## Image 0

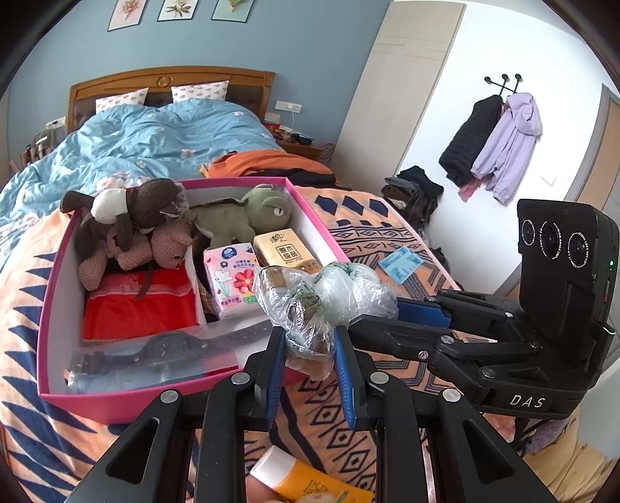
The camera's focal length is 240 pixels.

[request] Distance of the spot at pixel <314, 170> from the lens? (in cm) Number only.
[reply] 78
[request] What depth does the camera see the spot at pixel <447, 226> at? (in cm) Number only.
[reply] 142
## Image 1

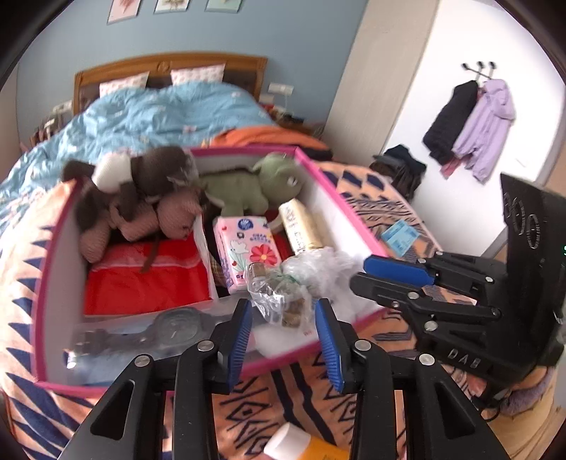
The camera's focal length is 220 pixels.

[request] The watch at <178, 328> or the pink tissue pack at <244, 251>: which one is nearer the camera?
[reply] watch
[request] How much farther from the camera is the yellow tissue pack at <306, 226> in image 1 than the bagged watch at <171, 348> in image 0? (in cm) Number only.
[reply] 6
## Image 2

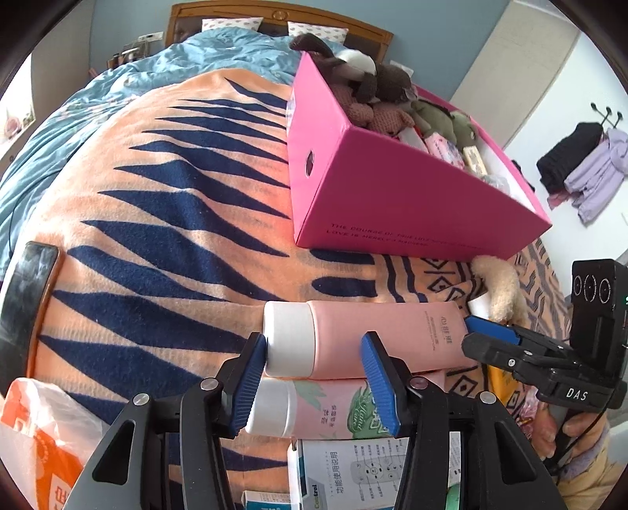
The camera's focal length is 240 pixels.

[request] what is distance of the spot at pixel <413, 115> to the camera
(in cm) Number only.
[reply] 25
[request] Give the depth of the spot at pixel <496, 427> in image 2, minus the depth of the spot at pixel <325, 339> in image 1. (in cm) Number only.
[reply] -4
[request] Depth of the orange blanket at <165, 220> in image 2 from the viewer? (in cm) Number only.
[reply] 16
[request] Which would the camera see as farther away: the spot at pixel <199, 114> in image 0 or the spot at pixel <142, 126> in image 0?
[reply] spot at pixel <199, 114> in image 0
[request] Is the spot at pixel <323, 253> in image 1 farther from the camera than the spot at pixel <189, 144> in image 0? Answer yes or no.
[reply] No
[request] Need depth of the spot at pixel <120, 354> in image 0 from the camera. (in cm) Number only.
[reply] 15
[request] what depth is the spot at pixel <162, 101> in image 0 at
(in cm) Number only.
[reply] 117
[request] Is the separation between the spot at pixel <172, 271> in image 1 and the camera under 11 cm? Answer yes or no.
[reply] No
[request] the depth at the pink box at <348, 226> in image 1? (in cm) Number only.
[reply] 22
